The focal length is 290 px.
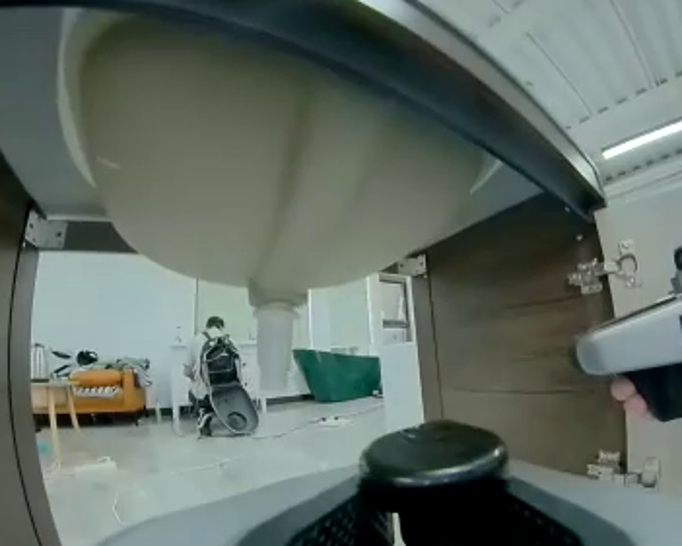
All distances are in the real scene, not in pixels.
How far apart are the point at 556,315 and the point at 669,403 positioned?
0.294 meters

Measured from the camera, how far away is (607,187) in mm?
3114

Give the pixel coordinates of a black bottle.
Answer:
(432,463)

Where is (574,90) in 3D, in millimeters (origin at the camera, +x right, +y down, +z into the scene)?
(2199, -2002, 2193)

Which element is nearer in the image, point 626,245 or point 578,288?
point 626,245

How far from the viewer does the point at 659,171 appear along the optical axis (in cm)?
250.5

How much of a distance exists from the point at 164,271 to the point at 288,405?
2.340m

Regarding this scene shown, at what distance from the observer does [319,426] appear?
224.3cm

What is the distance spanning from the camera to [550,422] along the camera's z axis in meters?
0.350

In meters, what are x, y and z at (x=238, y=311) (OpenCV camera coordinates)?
(-1.424, 0.505, 4.068)

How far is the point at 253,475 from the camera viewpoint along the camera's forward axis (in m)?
1.241

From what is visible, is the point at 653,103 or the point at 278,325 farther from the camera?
the point at 653,103

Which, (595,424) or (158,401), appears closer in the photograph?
(595,424)

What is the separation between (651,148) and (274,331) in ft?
16.652

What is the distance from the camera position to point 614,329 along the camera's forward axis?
11.7 centimetres

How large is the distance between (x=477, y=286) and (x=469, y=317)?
66mm

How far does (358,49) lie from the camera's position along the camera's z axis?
0.490 feet

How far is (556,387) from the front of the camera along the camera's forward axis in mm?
354
